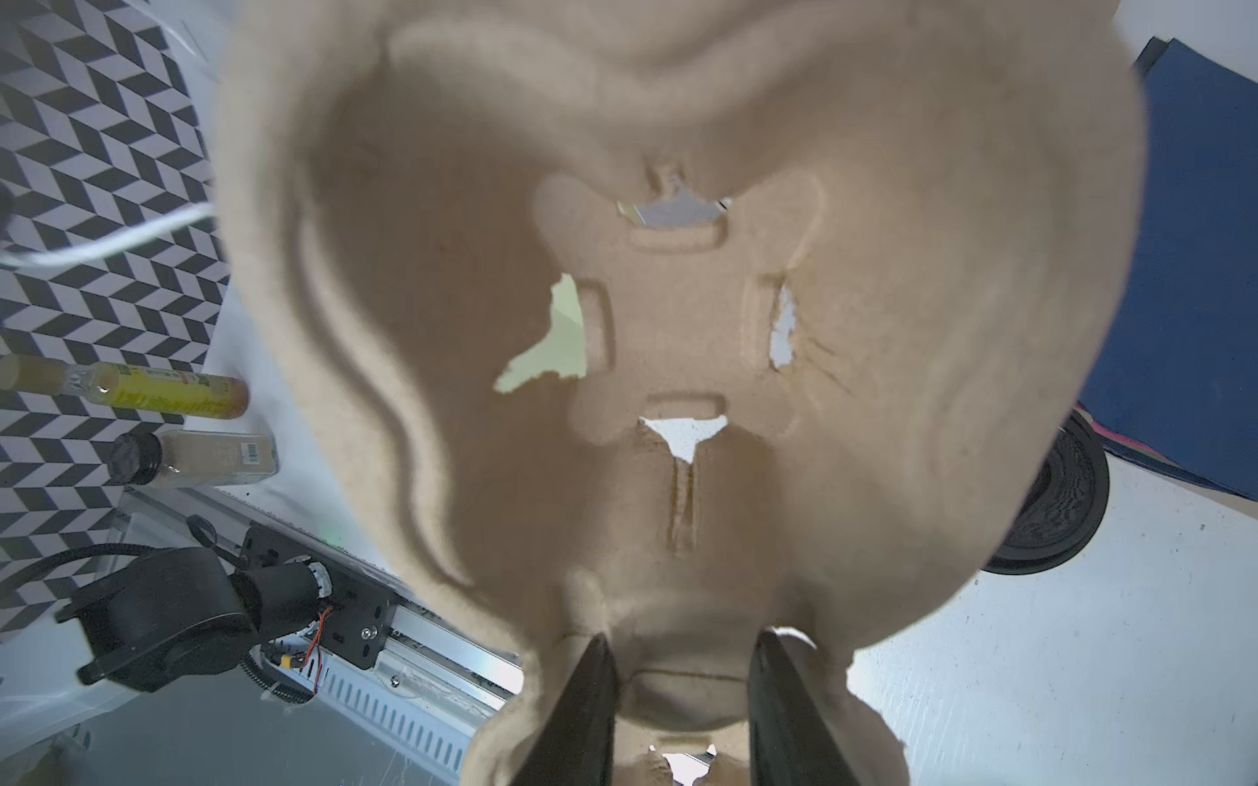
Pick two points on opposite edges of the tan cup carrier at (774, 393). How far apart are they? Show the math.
Physical span ≈ 10.6 cm
Opposite edges: (293, 393), (1078, 393)
Apparent span = 1078 - 293 = 785 px
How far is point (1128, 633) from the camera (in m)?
0.283
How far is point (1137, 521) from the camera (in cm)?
28.8
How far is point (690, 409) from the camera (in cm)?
10.6
